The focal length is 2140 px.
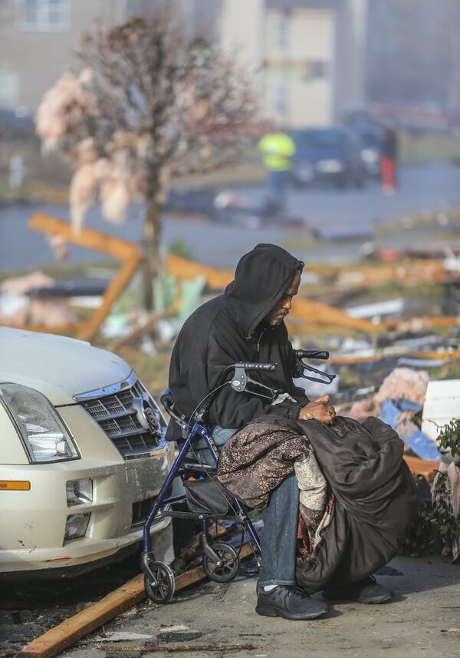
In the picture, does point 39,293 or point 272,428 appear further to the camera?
point 39,293

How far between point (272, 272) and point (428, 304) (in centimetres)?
1727

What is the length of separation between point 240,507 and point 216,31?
2335 cm

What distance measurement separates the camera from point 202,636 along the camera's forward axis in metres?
9.55

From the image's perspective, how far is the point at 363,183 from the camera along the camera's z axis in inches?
1404

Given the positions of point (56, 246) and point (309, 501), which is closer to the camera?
point (309, 501)

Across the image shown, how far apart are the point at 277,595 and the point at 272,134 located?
24.8 m

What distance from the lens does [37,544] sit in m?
9.82

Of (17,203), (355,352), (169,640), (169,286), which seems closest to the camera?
(169,640)

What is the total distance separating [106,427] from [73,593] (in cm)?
108

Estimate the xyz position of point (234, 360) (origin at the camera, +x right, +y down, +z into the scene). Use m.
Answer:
(0.02, 0.15, 10.16)

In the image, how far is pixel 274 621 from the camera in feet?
32.3

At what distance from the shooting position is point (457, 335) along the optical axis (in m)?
21.1

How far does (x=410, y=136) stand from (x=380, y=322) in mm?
12695

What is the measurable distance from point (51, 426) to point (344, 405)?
5.29 metres

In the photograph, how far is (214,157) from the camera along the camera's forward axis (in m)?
30.0

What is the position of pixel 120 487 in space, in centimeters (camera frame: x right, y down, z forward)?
(-52, 76, 1027)

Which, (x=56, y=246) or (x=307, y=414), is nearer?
(x=307, y=414)

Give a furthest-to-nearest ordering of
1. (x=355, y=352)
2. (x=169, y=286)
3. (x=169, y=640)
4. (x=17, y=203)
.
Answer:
(x=17, y=203) → (x=169, y=286) → (x=355, y=352) → (x=169, y=640)

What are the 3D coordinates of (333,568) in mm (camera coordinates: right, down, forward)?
(461, 1070, 9570)

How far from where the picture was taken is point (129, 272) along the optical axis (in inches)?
1017

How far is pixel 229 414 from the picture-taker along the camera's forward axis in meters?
9.93

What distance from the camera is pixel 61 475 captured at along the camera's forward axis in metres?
9.73
